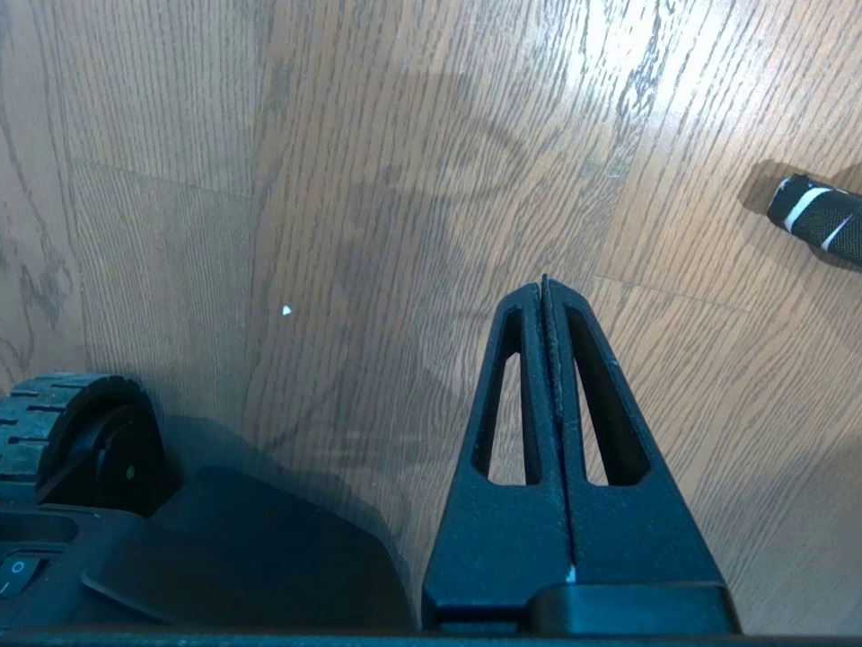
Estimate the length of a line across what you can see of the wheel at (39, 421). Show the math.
Physical size ~ 6.3 cm
Endpoints: (15, 387), (65, 459)
Size in pixels = sqrt((65 - 15)**2 + (459 - 387)**2) = 88 px
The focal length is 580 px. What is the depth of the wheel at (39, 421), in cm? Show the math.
Distance = focal length * physical size / size in pixels = 580 * 6.3 / 88 = 41.5 cm
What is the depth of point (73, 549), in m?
0.311
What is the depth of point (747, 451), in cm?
49.8
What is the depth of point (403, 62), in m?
0.366
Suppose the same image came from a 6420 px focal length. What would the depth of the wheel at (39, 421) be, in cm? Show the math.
Distance = focal length * physical size / size in pixels = 6420 * 6.3 / 88 = 459.6 cm
